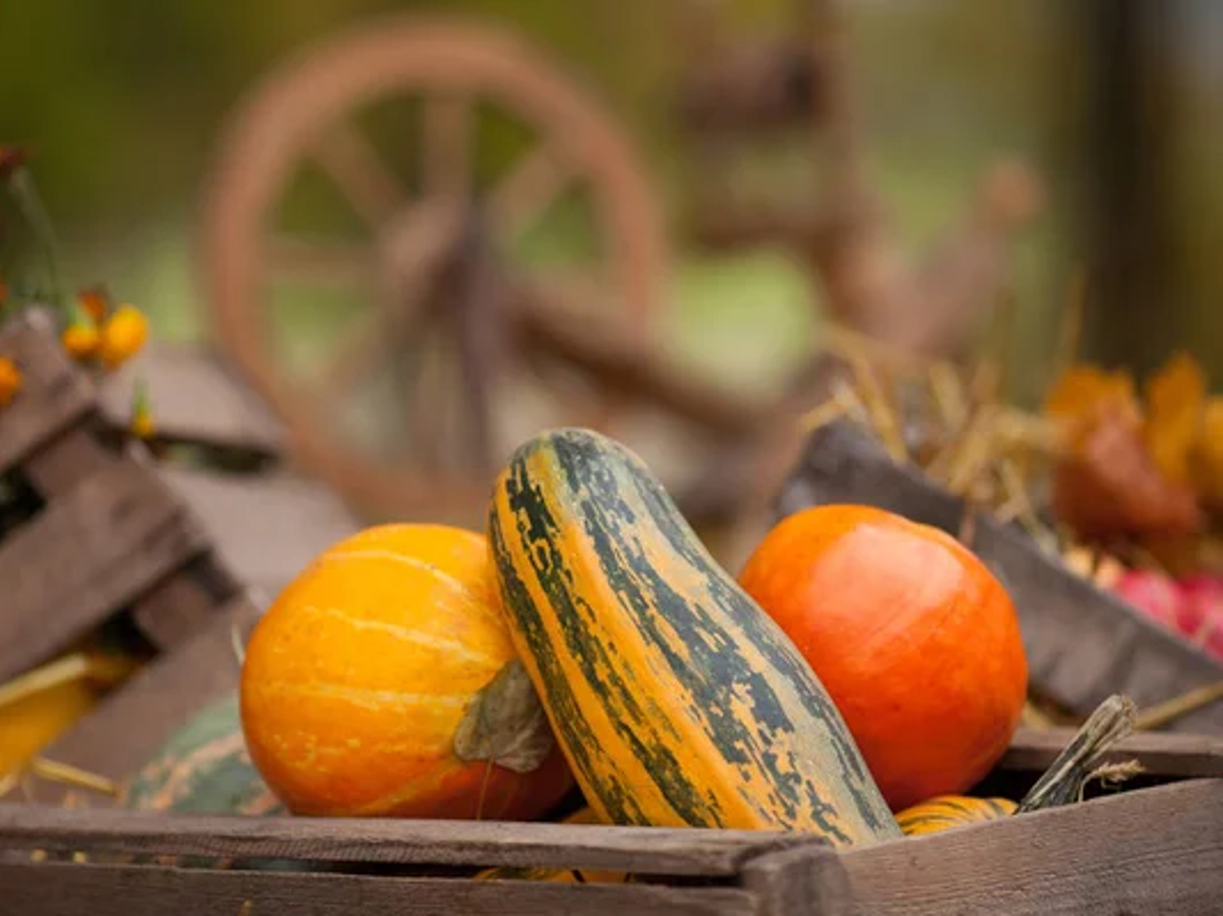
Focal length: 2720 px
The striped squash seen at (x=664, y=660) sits 4.7 ft from the camera.
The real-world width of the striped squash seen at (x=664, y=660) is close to 0.4 ft.
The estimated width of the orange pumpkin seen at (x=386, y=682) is 0.5 ft.
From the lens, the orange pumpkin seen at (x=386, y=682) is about 4.9 ft away.
